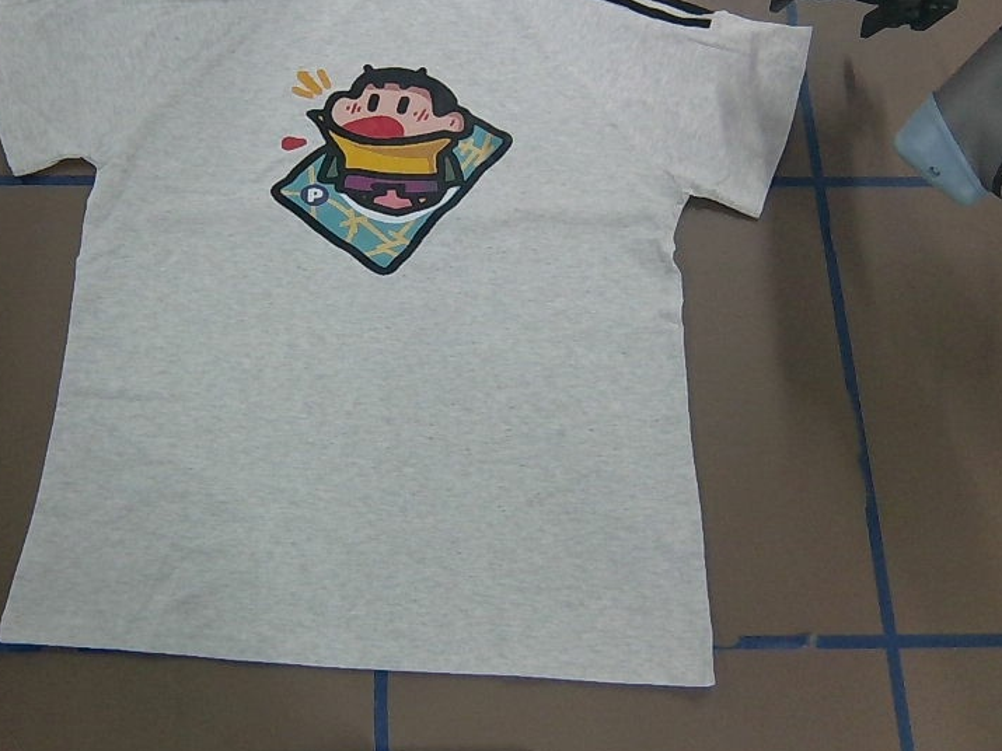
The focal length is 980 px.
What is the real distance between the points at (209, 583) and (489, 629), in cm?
22.1
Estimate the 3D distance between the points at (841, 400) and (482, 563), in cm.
33.5
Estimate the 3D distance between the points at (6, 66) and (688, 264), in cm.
66.2
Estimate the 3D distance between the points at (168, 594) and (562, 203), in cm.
47.0
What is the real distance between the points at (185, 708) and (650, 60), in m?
0.701
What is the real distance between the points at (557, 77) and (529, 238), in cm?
17.2
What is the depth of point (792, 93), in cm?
93.2
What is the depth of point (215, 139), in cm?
90.7
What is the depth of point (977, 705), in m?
0.746
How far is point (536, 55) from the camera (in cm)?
94.6
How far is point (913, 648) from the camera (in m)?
0.761
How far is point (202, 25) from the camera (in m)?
0.953
